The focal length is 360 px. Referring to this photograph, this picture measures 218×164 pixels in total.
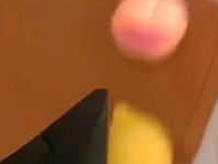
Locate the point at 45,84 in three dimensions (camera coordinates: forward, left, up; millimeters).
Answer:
(282, 48, -1)

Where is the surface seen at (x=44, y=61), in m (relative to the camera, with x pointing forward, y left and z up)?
(0.286, 0.050, 0.017)

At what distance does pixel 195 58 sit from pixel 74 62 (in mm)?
94

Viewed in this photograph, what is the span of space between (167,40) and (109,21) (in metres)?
0.059

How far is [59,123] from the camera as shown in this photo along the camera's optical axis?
0.084m

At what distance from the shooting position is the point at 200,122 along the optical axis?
26.9 centimetres

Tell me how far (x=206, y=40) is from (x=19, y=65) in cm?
14.8

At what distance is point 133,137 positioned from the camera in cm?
23.8

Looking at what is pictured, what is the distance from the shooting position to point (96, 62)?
0.282 meters

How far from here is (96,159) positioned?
0.286ft

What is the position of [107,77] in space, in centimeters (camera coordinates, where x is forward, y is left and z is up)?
(28.0, 0.0, 0.4)

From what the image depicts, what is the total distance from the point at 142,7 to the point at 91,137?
18.2 cm

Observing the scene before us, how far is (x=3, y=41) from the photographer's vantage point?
29.0 cm

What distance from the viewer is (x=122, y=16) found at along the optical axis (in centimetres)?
25.2

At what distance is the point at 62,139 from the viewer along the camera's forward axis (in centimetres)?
7.6

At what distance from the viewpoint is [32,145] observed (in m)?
0.073
